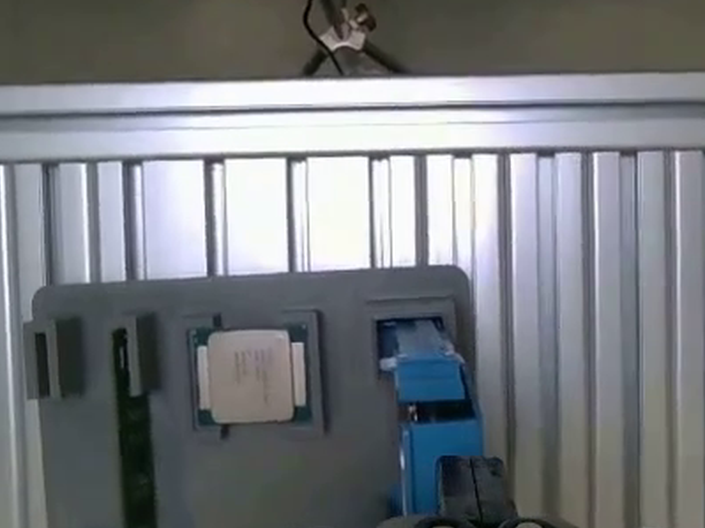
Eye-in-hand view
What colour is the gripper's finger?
Blue
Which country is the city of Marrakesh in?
Morocco
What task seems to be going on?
Handling computer parts in a holder
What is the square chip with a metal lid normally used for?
Processing data in a computer
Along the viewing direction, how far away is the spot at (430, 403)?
Approximately 17.7 centimetres.
